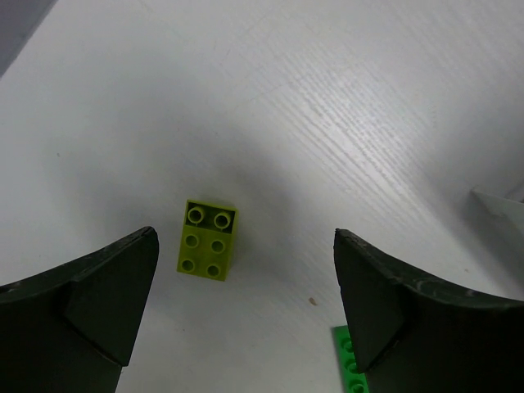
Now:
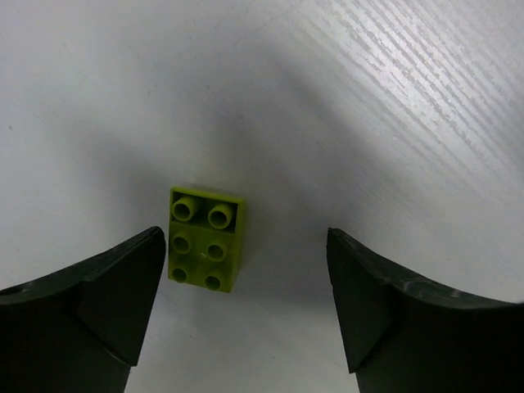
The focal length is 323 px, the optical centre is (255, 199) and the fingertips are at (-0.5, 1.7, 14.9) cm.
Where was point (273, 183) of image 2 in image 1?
[258, 200]
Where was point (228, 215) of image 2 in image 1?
[228, 219]
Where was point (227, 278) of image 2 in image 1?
[223, 268]
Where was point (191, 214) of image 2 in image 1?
[202, 218]
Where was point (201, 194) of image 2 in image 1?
[208, 204]
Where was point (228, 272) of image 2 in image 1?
[225, 263]
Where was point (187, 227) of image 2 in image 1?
[195, 228]
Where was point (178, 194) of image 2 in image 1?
[191, 204]
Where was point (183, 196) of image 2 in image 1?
[196, 205]
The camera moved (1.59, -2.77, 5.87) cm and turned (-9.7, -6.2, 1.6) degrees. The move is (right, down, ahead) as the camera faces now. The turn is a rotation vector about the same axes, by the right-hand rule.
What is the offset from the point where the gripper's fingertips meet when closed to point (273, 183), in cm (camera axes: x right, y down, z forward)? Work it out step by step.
In image 1: (258, 200)
Lens distortion: small
With the camera's turn undone = (258, 200) rotated by (9.7, 6.2, -1.6) degrees = (293, 144)
Parallax in y = 144 − 183 = -39 px
Pixels from centre = 144 − 199 = -55 px
Depth = (focal length × move down − pixels from centre × move ahead) / parallax = (323 × (-2.77) − (-55) × 5.87) / (-39) = (-894.71 − (-322.85)) / (-39) = -571.86 / (-39) = 14.7 cm
Right of the camera = (x − centre x) × depth / focal length = (273 − 255) × 14.7 / 323 = 0.8 cm
Down from the camera = (y − centre y) × depth / focal length = (183 − 199) × 14.7 / 323 = -0.7 cm
From the fingertips = (right, down, depth) − fingertips = (0.8, -0.7, 14.7) − (-0.5, 1.7, 14.9) = (1.3, -2.4, -0.2) cm
If I closed now, would that point be between the fingertips? no
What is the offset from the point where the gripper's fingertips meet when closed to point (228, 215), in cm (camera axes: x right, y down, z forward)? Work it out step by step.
In image 1: (228, 219)
Lens distortion: small
With the camera's turn undone = (228, 219) rotated by (9.7, 6.2, -1.6) degrees = (263, 164)
Parallax in y = 164 − 215 = -51 px
Pixels from centre = 164 − 199 = -35 px
Depth = (focal length × move down − pixels from centre × move ahead) / parallax = (323 × (-2.77) − (-35) × 5.87) / (-51) = (-894.71 − (-205.45)) / (-51) = -689.26 / (-51) = 13.5 cm
Right of the camera = (x − centre x) × depth / focal length = (228 − 255) × 13.5 / 323 = -1.1 cm
Down from the camera = (y − centre y) × depth / focal length = (215 − 199) × 13.5 / 323 = 0.7 cm
From the fingertips = (right, down, depth) − fingertips = (-1.1, 0.7, 13.5) − (-0.5, 1.7, 14.9) = (-0.6, -1.0, -1.4) cm
If I closed now, would that point be between the fingertips? maybe
